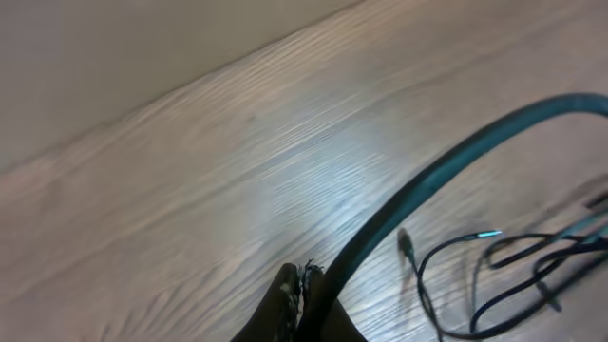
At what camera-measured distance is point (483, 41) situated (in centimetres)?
44.8

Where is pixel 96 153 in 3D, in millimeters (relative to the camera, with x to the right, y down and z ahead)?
(-300, -26, 440)

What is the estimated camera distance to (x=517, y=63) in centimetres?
43.6

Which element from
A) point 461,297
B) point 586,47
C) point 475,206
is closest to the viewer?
point 461,297

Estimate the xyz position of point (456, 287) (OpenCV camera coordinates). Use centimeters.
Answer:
(18.2, 13.9, 36.8)

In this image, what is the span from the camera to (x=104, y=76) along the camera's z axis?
380 millimetres

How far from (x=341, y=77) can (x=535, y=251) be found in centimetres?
33.5

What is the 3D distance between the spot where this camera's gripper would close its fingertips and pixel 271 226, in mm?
310

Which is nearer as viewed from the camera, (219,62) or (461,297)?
(461,297)

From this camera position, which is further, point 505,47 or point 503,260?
point 505,47

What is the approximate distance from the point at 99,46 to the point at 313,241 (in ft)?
1.104

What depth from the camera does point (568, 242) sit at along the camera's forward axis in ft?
1.222

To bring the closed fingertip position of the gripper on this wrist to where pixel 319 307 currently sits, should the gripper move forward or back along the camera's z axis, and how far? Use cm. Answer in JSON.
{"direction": "back", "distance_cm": 2.8}

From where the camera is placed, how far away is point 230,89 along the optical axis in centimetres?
45.3

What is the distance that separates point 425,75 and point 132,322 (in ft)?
1.667

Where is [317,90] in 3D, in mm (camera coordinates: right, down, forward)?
(18, -116, 444)

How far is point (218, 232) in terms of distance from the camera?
40.2 centimetres

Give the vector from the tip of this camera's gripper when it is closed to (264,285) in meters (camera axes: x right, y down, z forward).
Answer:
(-0.049, 0.107, 0.287)

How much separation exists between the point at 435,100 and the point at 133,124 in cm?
43.4

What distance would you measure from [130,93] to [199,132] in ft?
0.348

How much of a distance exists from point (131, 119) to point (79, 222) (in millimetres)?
160

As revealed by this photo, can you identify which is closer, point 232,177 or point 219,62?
point 232,177

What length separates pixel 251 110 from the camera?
442 mm

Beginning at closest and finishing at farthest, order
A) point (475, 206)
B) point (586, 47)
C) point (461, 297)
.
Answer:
point (461, 297) < point (475, 206) < point (586, 47)

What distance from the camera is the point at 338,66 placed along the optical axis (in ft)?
1.483

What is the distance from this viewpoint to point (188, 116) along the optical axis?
1.463 ft

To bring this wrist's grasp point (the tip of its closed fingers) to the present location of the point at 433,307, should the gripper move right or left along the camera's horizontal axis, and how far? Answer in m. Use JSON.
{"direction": "right", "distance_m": 0.154}
